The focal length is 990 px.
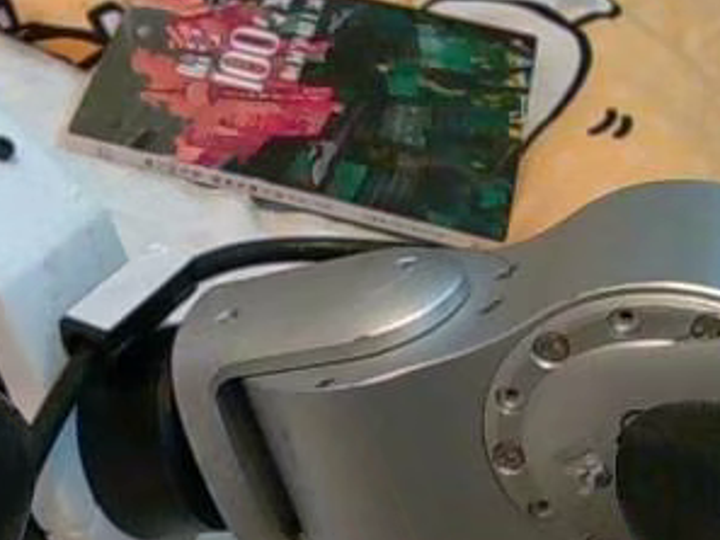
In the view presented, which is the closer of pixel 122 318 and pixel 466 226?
pixel 122 318

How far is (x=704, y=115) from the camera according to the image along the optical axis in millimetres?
520

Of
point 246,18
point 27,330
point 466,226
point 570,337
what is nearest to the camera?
point 570,337

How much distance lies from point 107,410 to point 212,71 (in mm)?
306

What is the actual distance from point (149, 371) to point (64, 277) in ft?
0.092

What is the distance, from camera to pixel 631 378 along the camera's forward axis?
6.38 inches

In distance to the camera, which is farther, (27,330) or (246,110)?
(246,110)

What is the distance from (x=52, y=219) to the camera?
21.2cm

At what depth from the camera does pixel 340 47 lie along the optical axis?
50.8cm

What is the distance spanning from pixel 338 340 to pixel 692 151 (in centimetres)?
35.1

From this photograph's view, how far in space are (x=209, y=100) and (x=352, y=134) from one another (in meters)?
0.069

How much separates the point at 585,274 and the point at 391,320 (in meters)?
0.035

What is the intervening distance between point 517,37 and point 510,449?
39.2 cm

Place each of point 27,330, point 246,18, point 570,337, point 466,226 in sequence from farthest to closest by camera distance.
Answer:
point 246,18 > point 466,226 > point 27,330 > point 570,337

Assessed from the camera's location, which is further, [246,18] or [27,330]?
[246,18]

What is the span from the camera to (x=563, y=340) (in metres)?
0.166

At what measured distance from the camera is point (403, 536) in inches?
7.39

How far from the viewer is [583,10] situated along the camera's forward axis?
22.32 inches

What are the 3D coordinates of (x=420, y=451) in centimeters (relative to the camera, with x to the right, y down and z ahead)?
(1.1, 3.3, 17.8)

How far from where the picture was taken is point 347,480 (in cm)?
18.6

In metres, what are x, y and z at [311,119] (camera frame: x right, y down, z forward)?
(-0.023, -0.070, 0.475)

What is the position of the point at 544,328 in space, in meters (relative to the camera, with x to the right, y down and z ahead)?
(0.030, 0.010, 0.165)

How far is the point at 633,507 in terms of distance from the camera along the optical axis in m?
0.105
